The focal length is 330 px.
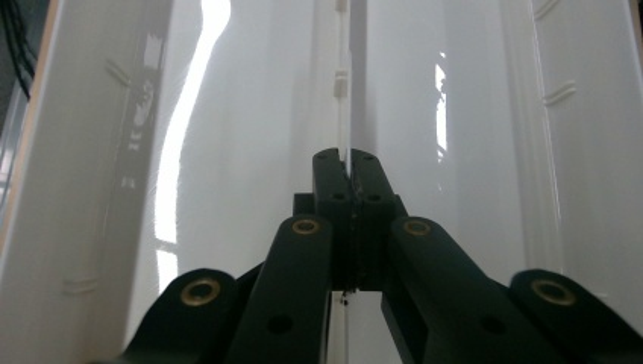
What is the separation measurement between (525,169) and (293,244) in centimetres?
15.9

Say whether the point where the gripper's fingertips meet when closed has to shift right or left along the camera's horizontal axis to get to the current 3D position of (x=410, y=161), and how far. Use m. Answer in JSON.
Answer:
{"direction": "right", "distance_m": 0.043}

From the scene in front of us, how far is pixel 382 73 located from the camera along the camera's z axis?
0.606ft

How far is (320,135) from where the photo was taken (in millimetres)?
176

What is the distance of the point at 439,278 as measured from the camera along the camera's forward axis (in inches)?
2.46

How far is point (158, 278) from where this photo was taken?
16.3 centimetres

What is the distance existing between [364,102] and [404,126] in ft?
0.08

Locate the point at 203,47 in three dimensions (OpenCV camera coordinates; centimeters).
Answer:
(-6.6, -7.6, 18.4)

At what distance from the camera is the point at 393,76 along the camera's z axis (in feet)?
0.61

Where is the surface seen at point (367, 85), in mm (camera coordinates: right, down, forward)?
(26, -54, 183)

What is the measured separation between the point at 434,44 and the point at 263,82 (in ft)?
0.33

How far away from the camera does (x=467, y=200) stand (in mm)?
175

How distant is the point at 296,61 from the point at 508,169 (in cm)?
13.1

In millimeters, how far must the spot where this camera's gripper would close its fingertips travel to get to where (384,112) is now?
86

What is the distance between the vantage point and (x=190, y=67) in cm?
18.2

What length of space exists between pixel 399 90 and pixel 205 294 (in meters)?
0.16

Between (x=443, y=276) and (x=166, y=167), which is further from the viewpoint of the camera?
(x=166, y=167)

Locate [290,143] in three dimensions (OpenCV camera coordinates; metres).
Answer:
(-0.017, -0.021, 0.176)

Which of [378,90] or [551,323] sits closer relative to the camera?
[551,323]

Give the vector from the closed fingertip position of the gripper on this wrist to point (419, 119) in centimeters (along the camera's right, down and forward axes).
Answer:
(4.9, -3.0, 7.4)

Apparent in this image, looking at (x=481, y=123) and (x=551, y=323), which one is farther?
(x=481, y=123)

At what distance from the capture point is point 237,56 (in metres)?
0.18

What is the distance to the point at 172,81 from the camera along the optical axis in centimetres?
18.0

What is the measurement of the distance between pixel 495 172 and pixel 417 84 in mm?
64

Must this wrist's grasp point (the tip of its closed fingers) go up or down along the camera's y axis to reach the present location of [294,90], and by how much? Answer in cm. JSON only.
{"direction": "up", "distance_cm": 4.6}
